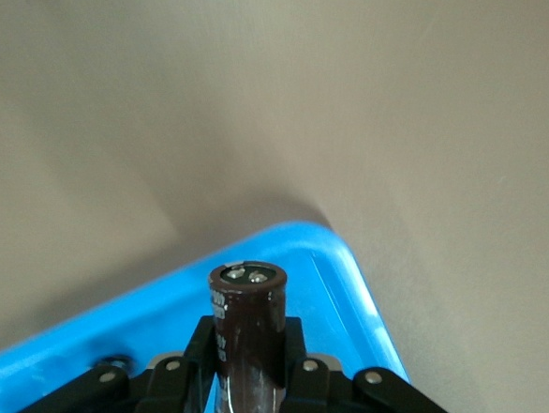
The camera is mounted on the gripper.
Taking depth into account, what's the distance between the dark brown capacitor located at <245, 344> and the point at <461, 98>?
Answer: 19.7 cm
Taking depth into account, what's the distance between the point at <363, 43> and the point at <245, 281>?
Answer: 16.7 cm
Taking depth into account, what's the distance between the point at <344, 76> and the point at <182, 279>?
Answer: 15.6 cm
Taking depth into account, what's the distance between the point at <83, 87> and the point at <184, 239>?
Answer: 11.4 cm
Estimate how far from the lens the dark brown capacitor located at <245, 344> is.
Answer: 12.6 cm
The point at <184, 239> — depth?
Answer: 24.1 cm
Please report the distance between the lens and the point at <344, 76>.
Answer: 22.4 cm
